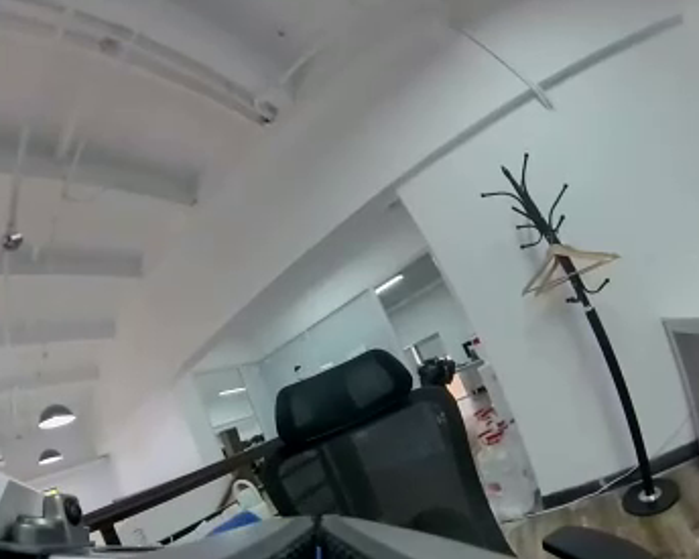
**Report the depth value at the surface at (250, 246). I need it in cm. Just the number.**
264.0

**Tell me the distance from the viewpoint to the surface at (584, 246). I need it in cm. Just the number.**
145.9

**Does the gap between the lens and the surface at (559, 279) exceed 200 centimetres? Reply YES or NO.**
NO.

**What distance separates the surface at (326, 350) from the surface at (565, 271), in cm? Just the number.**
361.5

